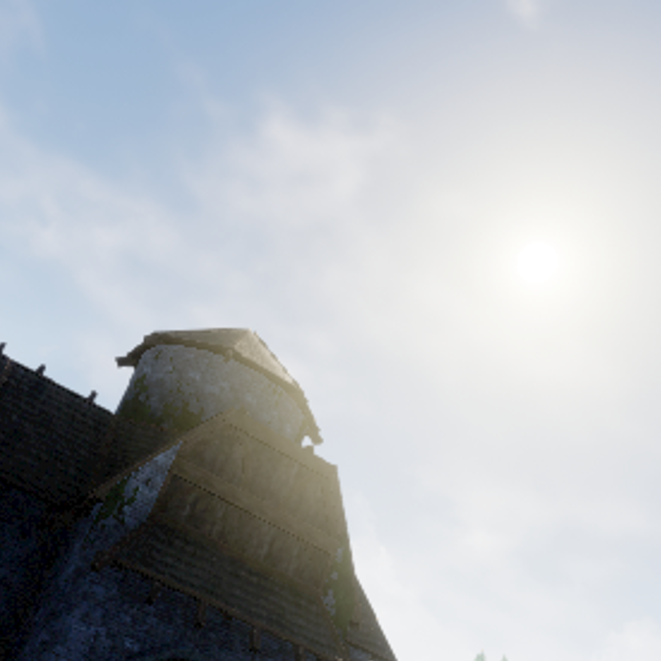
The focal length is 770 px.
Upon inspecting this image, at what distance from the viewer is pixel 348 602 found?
17258 mm

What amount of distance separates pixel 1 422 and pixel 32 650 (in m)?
6.01

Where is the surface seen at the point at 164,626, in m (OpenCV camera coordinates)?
(-3.44, 6.14, 14.95)

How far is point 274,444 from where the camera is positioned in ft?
57.4

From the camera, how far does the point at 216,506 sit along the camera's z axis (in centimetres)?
1639

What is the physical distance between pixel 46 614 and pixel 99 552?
1581 mm

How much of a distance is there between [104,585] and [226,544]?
9.09 feet

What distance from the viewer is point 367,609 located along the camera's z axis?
2111 centimetres

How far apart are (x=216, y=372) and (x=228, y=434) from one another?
4389mm

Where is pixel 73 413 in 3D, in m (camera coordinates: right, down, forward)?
(-6.72, 2.26, 19.40)

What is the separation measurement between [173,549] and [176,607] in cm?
122

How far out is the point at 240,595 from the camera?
15.5m

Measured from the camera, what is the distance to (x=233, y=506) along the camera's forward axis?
54.4ft

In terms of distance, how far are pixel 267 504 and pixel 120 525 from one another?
133 inches

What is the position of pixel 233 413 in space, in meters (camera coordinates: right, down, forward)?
(-2.25, 2.00, 17.24)

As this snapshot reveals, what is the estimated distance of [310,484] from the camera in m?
17.8

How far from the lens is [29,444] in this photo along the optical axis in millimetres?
17717

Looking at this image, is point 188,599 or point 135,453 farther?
point 135,453

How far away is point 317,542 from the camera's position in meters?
17.3
